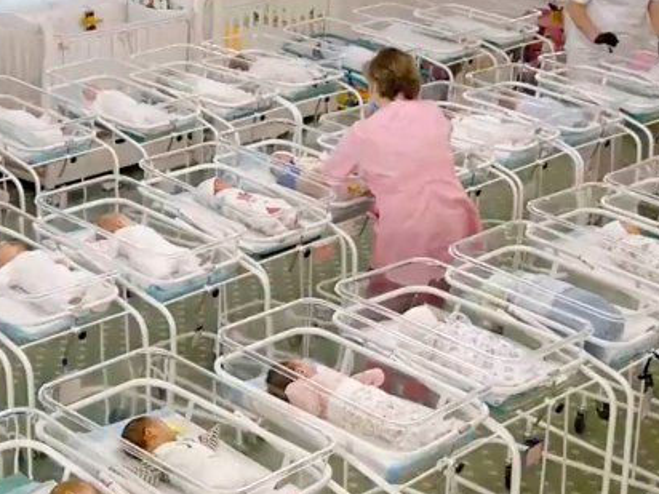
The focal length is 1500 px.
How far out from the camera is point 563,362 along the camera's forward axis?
3.98 m

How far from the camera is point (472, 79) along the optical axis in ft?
24.8

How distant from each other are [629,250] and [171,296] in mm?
1396

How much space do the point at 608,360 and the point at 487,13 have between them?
3.96 m

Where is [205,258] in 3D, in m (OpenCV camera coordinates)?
(-0.38, 0.03, 4.58)

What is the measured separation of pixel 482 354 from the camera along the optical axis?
394cm

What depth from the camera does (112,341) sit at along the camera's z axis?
18.2ft

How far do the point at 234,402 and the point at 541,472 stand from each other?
3.55 ft

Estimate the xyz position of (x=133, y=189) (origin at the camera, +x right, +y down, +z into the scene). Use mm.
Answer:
(-824, -243, 6300)

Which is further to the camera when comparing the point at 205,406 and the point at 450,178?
the point at 450,178

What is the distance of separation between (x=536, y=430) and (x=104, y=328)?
1799mm

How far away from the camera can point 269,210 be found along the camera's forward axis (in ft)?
15.9

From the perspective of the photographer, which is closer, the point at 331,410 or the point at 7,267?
the point at 331,410

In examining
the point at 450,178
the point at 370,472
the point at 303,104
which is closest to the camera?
the point at 370,472

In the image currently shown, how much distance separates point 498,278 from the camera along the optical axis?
4409 millimetres

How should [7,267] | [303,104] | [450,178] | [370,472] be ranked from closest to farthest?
[370,472], [7,267], [450,178], [303,104]

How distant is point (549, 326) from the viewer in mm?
4183

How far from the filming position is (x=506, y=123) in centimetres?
587

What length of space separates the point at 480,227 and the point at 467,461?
95 cm

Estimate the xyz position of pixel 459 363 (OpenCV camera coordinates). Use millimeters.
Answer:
(334, 301, 3906)

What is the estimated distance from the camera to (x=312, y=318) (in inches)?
163

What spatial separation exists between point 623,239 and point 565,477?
761 millimetres

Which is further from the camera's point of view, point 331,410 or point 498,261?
point 498,261
